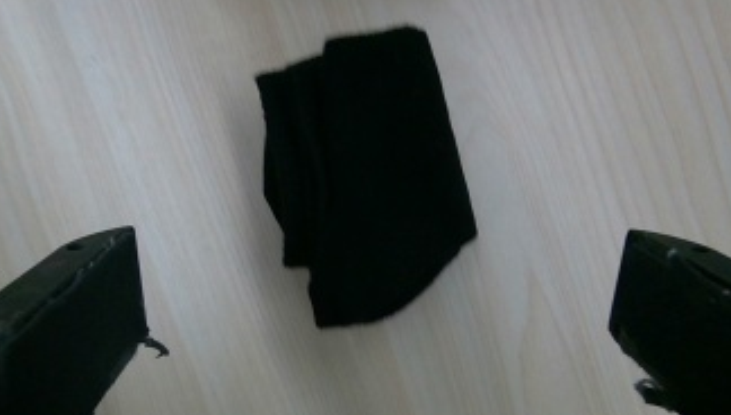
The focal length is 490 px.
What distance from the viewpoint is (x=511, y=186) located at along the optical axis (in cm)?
22.0

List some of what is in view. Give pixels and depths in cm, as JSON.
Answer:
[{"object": "black cloth", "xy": [364, 174], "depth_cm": 19.1}]

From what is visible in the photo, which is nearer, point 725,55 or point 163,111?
point 163,111

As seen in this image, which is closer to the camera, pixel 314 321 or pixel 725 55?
pixel 314 321

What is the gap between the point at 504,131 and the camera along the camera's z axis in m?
0.219

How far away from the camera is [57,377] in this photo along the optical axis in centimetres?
6.2

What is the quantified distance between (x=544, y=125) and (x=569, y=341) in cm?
9.8

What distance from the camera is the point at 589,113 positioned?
0.225 meters

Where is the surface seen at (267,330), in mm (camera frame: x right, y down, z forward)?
(-41, 52, 203)

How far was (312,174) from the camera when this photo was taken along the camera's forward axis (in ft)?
0.624

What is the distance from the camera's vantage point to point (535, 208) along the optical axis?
22.2 centimetres

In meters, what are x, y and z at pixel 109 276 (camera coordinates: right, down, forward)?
(-0.041, 0.011, 0.076)

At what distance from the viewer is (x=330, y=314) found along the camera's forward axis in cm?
19.7

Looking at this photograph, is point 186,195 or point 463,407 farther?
point 463,407

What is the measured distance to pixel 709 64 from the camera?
234mm

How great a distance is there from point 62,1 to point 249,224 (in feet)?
0.379

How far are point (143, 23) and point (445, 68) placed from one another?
0.415 feet

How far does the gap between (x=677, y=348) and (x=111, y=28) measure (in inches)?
8.25
